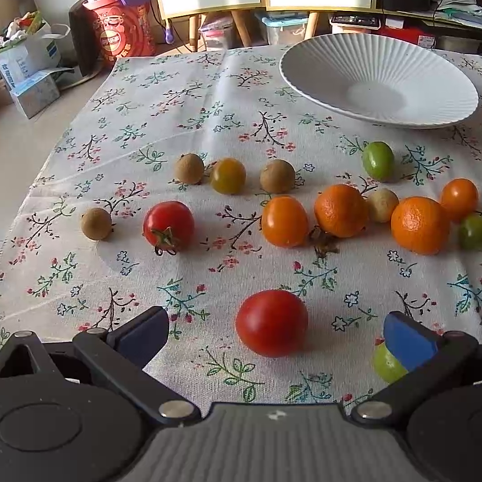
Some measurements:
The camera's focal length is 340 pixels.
Looking at a see-through print of this image from the printed side, is the small brown fruit @ (97, 228) to the right or left of the red tomato @ (272, 319)? Answer: left
Which direction, right or left, in the image should the red tomato @ (272, 319) be carried to place it onto the small brown fruit @ (97, 228)? Answer: left
